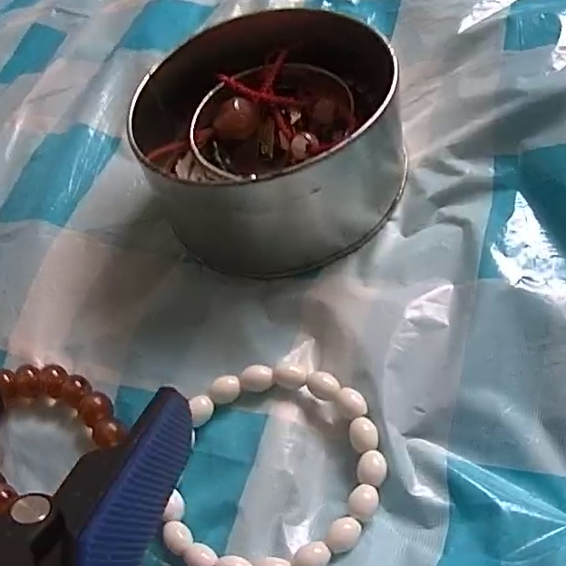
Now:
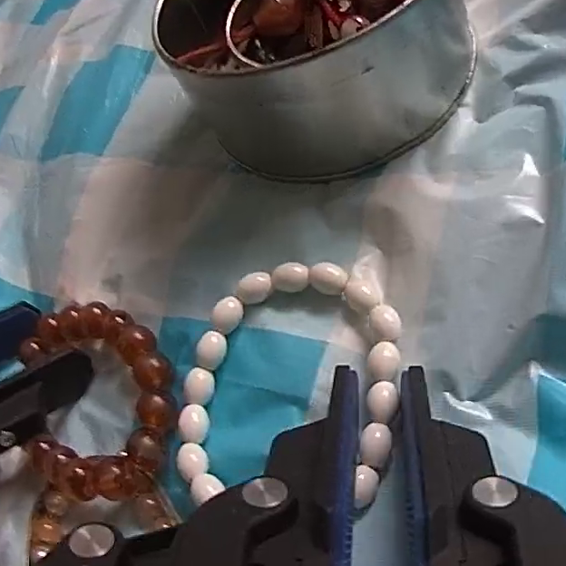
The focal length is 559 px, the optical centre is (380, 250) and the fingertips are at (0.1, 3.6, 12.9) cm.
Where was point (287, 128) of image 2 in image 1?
[242, 235]
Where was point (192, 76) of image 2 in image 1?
[163, 178]
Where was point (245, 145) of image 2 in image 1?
[200, 242]
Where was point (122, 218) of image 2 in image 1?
[82, 291]
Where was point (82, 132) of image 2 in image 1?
[45, 201]
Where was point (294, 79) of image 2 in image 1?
[252, 194]
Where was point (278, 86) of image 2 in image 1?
[238, 198]
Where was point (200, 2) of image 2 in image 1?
[167, 100]
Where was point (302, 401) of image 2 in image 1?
[247, 465]
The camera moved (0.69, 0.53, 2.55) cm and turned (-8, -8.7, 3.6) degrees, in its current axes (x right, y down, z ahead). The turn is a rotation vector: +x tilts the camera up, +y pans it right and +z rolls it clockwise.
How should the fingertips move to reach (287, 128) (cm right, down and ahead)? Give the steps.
Same point in image 1: (242, 235)
Lens distortion: small
Corrected for the turn = (242, 235) rotated by (8, 8.7, -3.6) degrees = (325, 163)
Shift in x = 325 − 287 = 38 px
Pixels from centre = 325 − 380 = -55 px
Depth = (focal length × move right − pixels from centre × move ahead) ÷ shift = (559 × 0.69 − (-55) × 2.55) ÷ 38 = (385.71 − (-140.25)) ÷ 38 = 525.96 ÷ 38 = 13.8 cm
Right of the camera = (x − centre x) × depth ÷ focal length = (287 − 380) × 13.8 ÷ 559 = -2.3 cm
Down from the camera = (y − centre y) × depth ÷ focal length = (128 − 250) × 13.8 ÷ 559 = -3.0 cm
From the fingertips = (right, down, depth) − fingertips = (-2.3, -3.0, 13.8) − (0.1, 3.6, 12.9) = (-2.4, -6.6, 0.9) cm
Between the fingers? no
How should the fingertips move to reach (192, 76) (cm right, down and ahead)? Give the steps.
Same point in image 1: (163, 178)
Lens distortion: significant, but it mostly cancels in the depth
Corrected for the turn = (163, 178) rotated by (8, 8.7, -3.6) degrees = (245, 113)
Shift in x = 245 − 192 = 53 px
Pixels from centre = 245 − 380 = -135 px
Depth = (focal length × move right − pixels from centre × move ahead) ÷ shift = (559 × 0.69 − (-135) × 2.55) ÷ 53 = (385.71 − (-344.25)) ÷ 53 = 729.96 ÷ 53 = 13.8 cm
Right of the camera ≈ -5.0 cm
Down from the camera ≈ -4.6 cm
From the fingertips = (right, down, depth) − fingertips = (-5.0, -4.6, 13.8) − (0.1, 3.6, 12.9) = (-5.1, -8.2, 0.9) cm
Between the fingers? no
